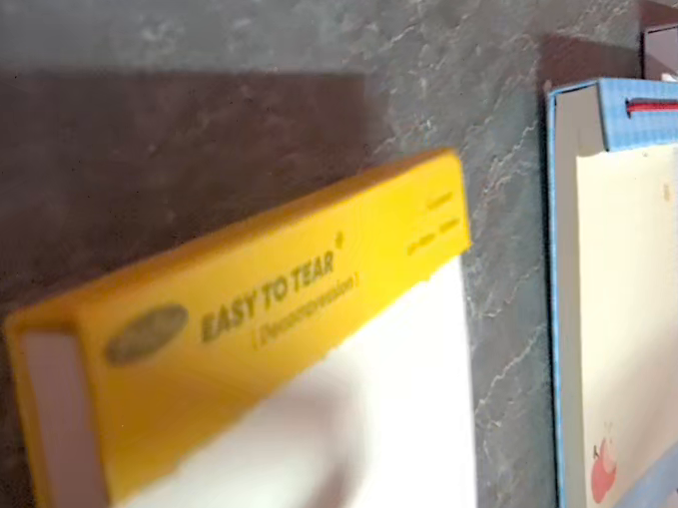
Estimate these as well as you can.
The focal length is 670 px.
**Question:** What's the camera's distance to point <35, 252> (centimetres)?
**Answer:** 9.2

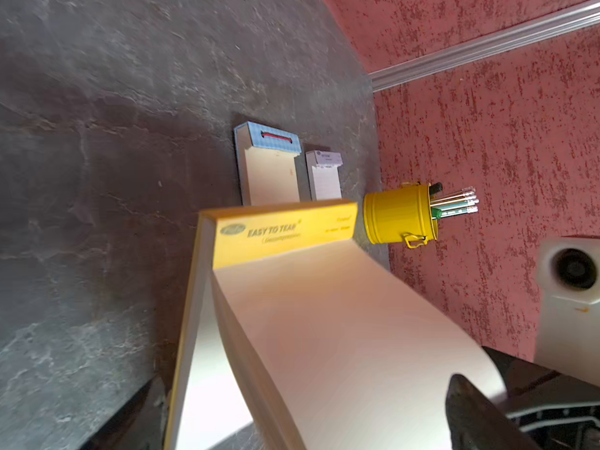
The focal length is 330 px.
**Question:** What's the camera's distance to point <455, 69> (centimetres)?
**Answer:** 75.9

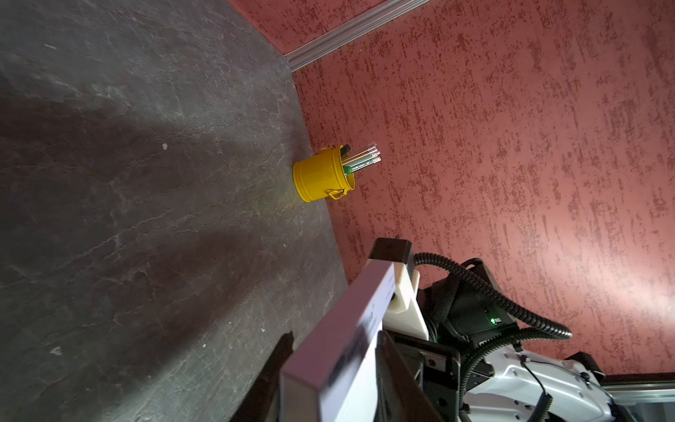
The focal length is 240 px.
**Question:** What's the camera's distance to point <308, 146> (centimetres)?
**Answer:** 66.1

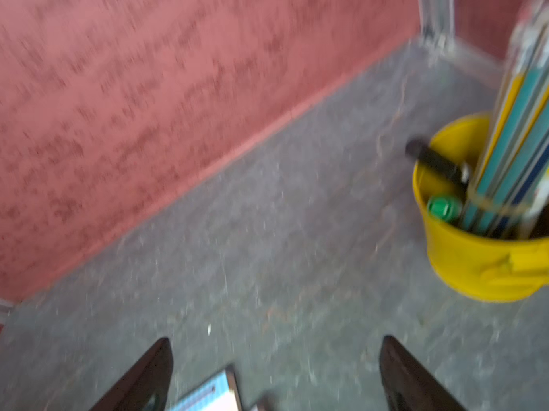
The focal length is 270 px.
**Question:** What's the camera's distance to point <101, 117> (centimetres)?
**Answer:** 44.3

